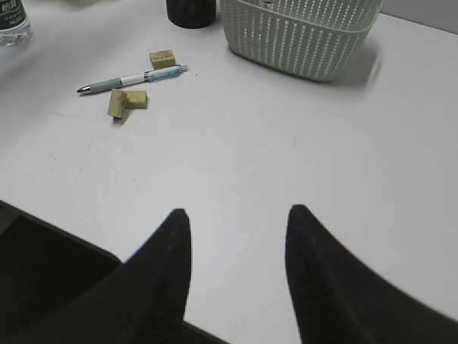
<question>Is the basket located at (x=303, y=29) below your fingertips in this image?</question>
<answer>No.</answer>
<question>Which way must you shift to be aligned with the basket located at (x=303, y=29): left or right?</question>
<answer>Going by the photo, right.</answer>
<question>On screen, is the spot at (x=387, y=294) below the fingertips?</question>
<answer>Yes.</answer>
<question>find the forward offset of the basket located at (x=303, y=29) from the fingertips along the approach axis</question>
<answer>Around 0.377 meters forward.</answer>
